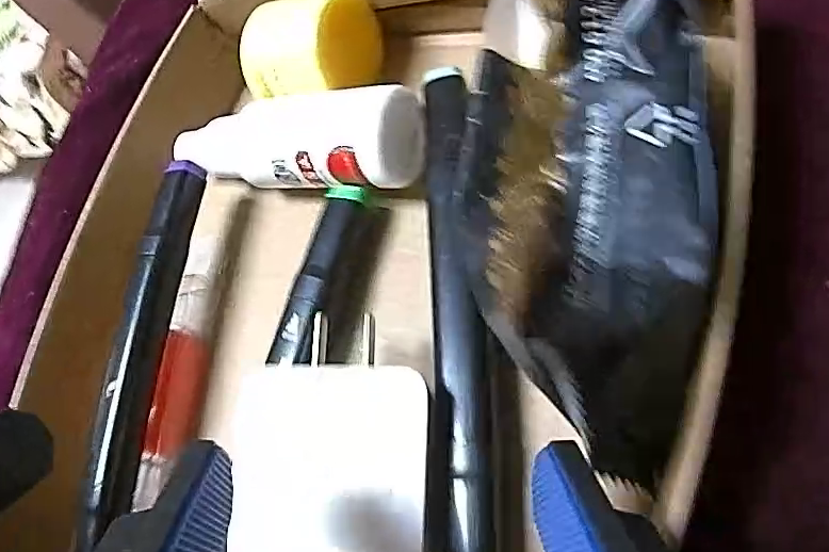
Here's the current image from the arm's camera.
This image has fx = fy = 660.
1. need width of the white bottle @ (360, 138)
Round it.
3 centimetres
2. camera to the white bottle @ (360, 138) distance pls
Round it.
17 centimetres
